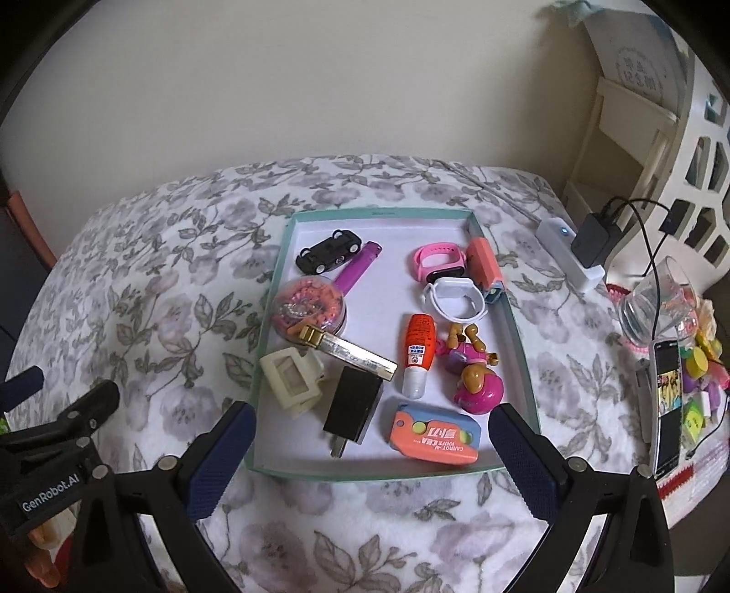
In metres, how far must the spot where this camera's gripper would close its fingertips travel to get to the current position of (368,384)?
0.071

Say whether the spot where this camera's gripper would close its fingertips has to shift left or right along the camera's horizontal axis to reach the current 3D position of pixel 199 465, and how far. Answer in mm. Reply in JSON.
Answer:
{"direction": "left", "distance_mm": 50}

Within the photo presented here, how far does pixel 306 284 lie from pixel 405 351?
0.115 metres

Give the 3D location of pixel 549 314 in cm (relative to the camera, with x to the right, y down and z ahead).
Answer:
(20.7, -0.8, 27.7)

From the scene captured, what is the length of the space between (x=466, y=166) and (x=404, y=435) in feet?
1.603

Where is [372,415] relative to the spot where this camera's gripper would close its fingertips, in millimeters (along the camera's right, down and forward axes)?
(1, 37, 83)

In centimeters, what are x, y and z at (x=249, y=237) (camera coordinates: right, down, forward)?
(-17.0, -11.8, 35.7)

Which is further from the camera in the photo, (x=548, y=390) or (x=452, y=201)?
(x=452, y=201)

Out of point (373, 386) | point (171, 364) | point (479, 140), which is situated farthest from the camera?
point (479, 140)

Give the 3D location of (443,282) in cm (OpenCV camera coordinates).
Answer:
(6.9, -3.7, 25.6)

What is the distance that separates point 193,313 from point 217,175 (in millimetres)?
379

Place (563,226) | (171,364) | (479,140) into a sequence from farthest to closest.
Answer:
(479,140)
(563,226)
(171,364)

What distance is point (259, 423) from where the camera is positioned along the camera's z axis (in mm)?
223

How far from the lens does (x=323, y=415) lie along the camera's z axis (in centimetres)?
22.7

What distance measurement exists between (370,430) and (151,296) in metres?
0.349

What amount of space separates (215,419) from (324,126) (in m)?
0.521

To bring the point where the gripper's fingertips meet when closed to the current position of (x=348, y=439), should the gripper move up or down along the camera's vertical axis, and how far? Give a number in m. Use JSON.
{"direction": "down", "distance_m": 0.045}

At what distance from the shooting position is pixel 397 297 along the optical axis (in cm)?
29.0

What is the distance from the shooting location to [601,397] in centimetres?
21.9

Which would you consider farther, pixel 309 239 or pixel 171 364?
pixel 309 239

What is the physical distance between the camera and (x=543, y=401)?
0.225 metres

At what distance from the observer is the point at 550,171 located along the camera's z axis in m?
0.458

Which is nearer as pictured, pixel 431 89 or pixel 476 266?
pixel 476 266

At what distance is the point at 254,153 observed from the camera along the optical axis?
484 millimetres

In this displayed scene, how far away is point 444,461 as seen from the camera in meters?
0.188

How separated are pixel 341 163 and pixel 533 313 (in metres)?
0.410

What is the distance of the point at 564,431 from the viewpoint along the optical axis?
0.207m
